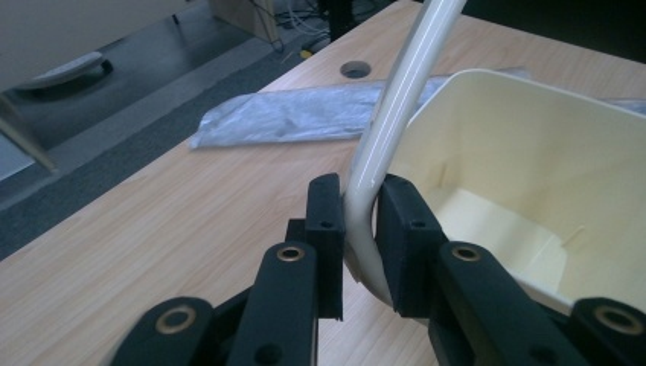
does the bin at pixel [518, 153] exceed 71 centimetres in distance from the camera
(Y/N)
N
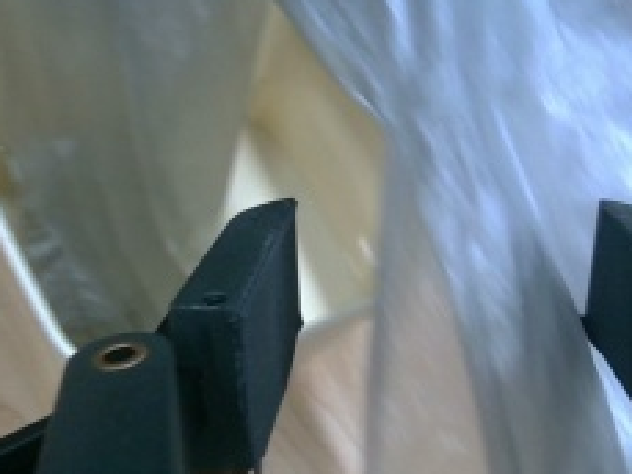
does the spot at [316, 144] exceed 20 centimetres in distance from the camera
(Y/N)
Y
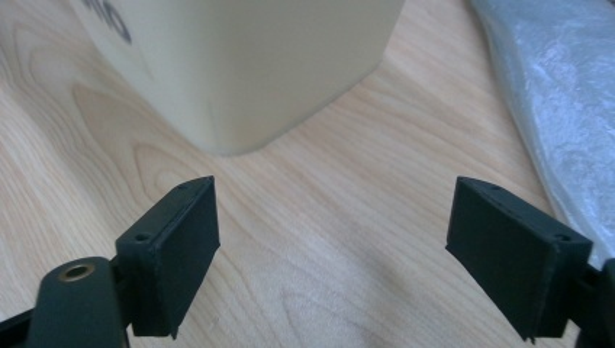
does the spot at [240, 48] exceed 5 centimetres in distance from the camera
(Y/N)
Y
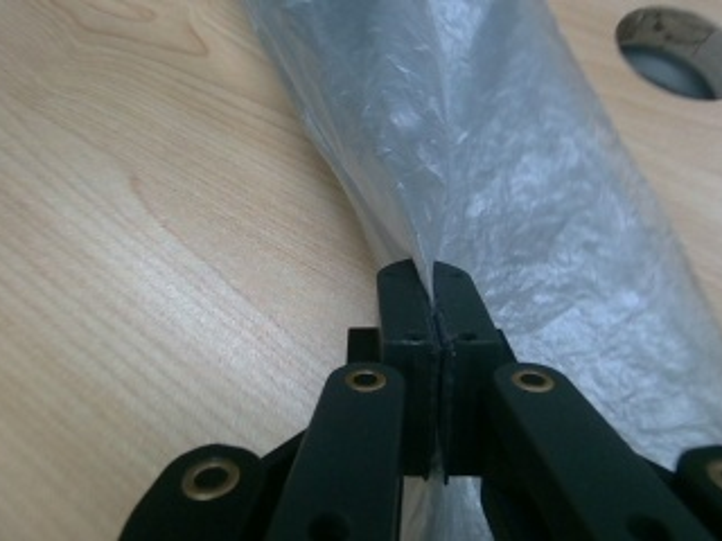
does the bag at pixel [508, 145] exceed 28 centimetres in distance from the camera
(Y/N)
N
